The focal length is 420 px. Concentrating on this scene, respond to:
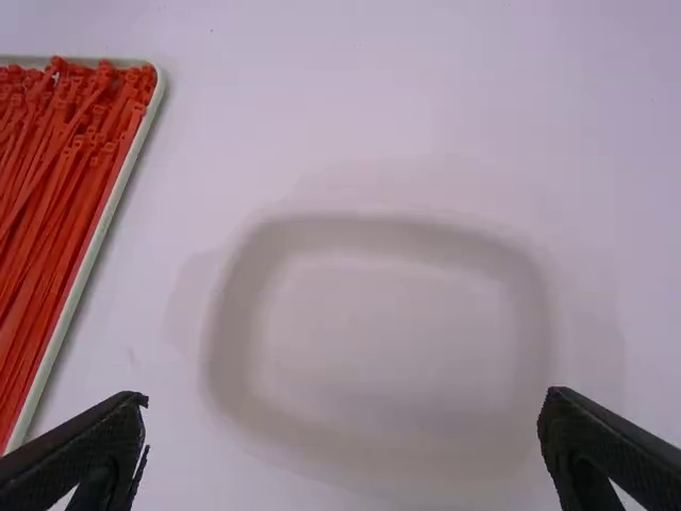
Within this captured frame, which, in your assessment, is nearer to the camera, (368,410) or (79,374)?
(368,410)

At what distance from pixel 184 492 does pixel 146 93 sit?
302 mm

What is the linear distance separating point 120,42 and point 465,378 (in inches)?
16.77

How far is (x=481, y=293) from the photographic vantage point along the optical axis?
0.819 feet

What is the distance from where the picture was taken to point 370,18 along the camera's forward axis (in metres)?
0.35

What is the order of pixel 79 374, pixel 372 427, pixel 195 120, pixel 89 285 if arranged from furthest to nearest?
pixel 195 120
pixel 89 285
pixel 79 374
pixel 372 427

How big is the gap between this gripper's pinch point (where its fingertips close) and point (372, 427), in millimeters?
154

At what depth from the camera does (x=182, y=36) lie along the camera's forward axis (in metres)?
0.38

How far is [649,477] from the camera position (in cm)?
6.3

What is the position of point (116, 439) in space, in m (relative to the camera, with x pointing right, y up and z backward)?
(-0.046, -0.037, -0.085)

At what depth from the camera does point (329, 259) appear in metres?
0.28

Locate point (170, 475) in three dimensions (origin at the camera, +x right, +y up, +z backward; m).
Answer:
(-0.104, -0.131, -0.252)

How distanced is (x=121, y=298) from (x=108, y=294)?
13 mm

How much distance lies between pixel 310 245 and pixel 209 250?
0.08 meters

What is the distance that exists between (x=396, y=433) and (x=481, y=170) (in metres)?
0.18

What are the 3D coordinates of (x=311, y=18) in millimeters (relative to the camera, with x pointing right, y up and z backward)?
(-27, 211, -361)

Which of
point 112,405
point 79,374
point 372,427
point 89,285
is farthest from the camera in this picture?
point 89,285

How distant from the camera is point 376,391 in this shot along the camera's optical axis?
0.24 m

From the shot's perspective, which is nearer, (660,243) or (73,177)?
(660,243)

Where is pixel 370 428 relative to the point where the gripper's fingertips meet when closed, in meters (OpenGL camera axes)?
(0.016, -0.060, -0.141)

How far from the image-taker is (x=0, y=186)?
1.096ft

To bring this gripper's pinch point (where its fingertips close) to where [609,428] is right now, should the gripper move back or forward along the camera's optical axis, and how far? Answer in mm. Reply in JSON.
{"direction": "back", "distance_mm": 23}

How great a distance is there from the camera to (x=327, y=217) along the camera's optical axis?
25.6cm

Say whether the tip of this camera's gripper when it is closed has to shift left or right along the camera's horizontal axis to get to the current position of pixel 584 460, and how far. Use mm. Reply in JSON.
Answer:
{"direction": "right", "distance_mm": 46}

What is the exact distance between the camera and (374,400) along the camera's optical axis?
0.793 feet

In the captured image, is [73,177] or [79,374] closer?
[79,374]

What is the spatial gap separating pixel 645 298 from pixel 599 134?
4.46 inches
